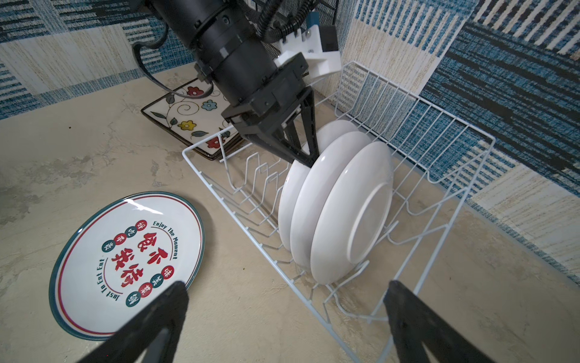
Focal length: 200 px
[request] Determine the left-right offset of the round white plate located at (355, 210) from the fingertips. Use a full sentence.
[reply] The lateral shift required before the jaws line up with the round white plate located at (355, 210) is 78 mm right.
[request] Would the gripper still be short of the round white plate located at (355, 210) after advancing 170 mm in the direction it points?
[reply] No
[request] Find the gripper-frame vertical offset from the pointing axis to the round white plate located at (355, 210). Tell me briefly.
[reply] Move 48 mm down.
